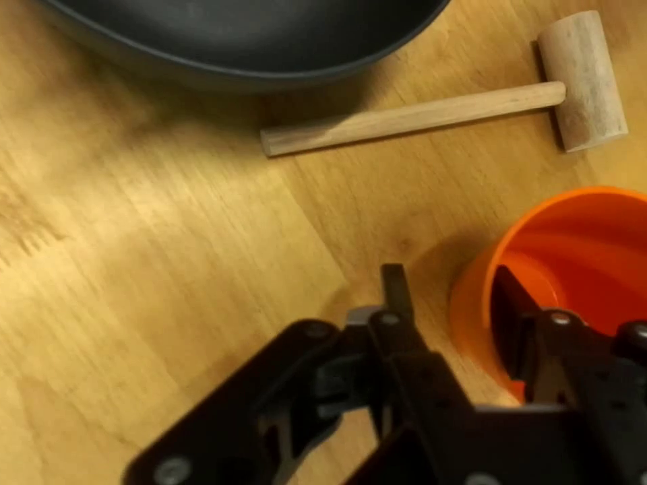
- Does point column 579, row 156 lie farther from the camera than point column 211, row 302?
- yes
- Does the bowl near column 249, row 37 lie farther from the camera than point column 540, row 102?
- no
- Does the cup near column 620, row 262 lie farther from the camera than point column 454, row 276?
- no
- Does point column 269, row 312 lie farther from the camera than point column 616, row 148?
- no
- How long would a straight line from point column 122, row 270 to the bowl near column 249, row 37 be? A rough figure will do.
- 0.10 meters
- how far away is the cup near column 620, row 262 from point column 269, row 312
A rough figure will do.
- 0.14 meters
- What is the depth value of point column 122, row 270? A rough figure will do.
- 0.18 meters
